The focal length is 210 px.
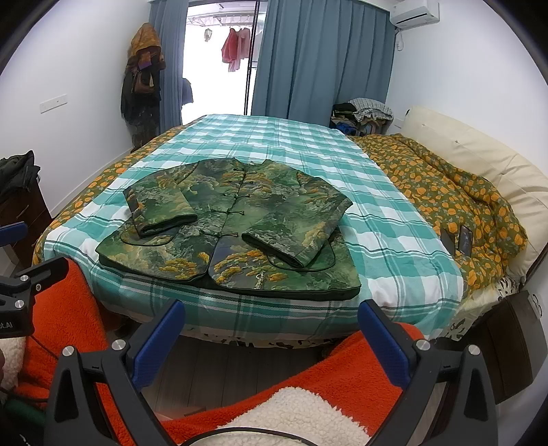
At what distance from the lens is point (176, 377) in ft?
1.783

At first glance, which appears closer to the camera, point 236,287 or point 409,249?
point 236,287

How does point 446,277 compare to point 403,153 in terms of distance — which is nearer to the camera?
point 446,277

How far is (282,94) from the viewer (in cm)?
205.3

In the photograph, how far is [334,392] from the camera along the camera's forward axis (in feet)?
0.599

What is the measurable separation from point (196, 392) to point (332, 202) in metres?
0.717

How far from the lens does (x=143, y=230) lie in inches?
14.87

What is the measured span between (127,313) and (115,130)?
7.711 feet

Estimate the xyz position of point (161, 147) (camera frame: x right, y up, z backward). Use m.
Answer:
(-0.560, 0.445, -0.880)

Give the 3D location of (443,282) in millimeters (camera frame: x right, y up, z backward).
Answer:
(432, -117, -393)

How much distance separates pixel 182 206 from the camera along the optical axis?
46.0cm

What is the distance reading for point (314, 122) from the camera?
2196 mm

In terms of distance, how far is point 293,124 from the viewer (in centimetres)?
156.6

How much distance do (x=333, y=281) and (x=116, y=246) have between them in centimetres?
42.8

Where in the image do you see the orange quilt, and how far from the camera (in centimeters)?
[445,192], 71.4 centimeters

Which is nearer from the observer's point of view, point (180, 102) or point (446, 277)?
point (446, 277)

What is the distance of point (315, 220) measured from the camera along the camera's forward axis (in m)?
0.446

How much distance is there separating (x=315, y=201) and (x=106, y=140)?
7.650 ft
